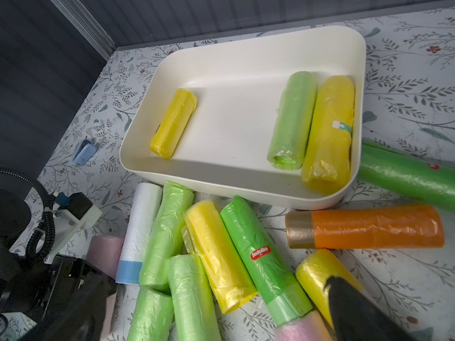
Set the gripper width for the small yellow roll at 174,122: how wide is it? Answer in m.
Approx. 0.044 metres.
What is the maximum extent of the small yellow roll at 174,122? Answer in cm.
Approx. 13.3 centimetres.
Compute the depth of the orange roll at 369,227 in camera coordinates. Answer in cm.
Approx. 23.9 centimetres.
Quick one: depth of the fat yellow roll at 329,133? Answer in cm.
Approx. 29.0 centimetres.
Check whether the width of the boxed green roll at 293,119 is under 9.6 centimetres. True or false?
True.
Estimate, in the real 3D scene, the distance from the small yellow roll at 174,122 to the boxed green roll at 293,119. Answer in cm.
Approx. 21.6 centimetres.
